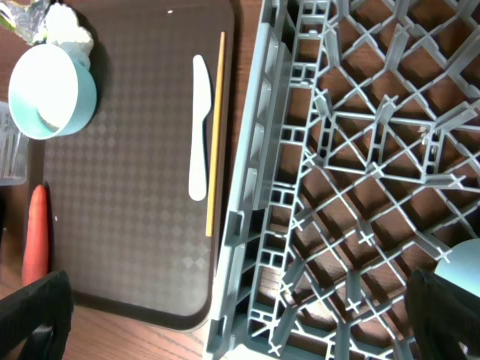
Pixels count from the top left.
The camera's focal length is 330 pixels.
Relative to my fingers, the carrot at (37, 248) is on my left.
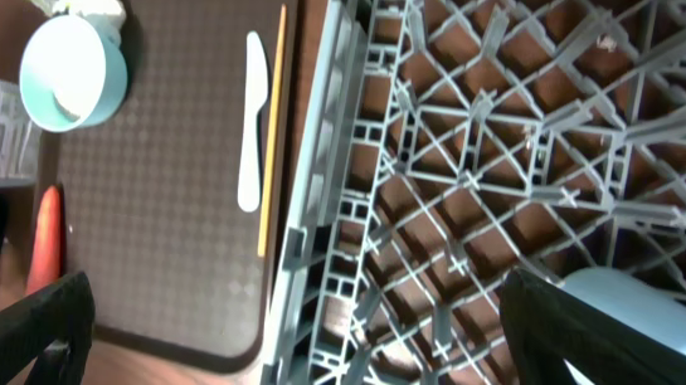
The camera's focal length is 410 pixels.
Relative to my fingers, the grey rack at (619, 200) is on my right.
